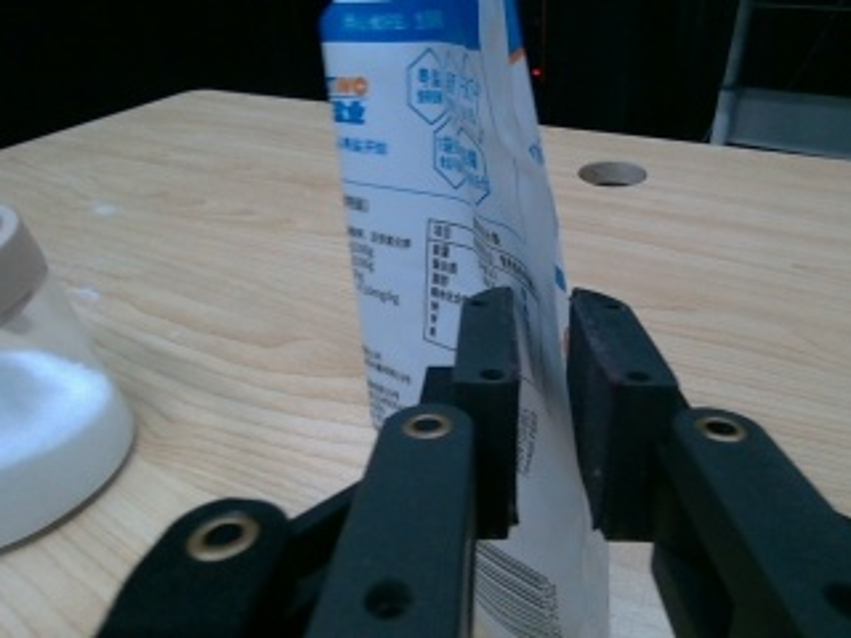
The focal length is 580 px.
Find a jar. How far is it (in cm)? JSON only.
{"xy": [30, 416], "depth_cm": 18.0}
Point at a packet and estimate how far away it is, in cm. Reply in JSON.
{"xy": [445, 184], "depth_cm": 10.0}
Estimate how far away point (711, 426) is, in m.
0.071
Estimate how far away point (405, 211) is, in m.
0.106
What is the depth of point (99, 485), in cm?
20.3
